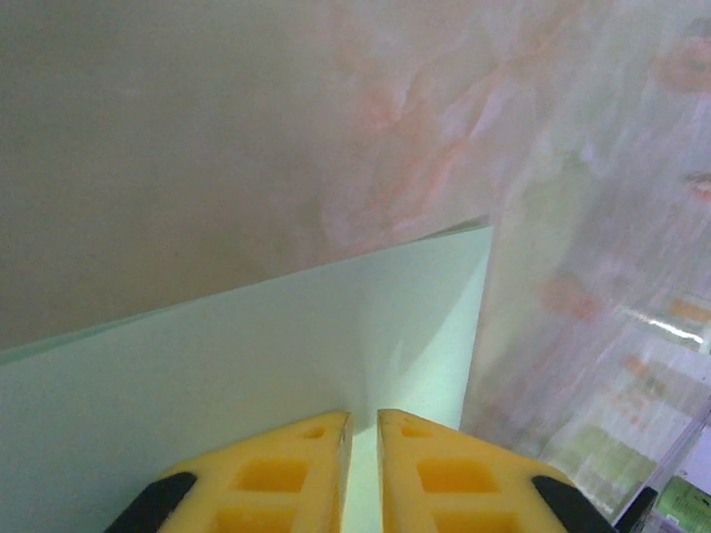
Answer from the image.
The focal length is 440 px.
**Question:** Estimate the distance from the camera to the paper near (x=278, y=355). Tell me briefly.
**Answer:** The paper near (x=278, y=355) is at a depth of 7.4 centimetres.

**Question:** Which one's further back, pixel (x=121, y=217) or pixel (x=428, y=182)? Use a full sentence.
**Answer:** Seen from the camera, of pixel (x=121, y=217) and pixel (x=428, y=182) the further one is pixel (x=428, y=182).

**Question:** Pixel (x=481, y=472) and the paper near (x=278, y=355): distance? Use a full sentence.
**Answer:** Measured in 3D, the distance from pixel (x=481, y=472) to the paper near (x=278, y=355) is 3.8 centimetres.

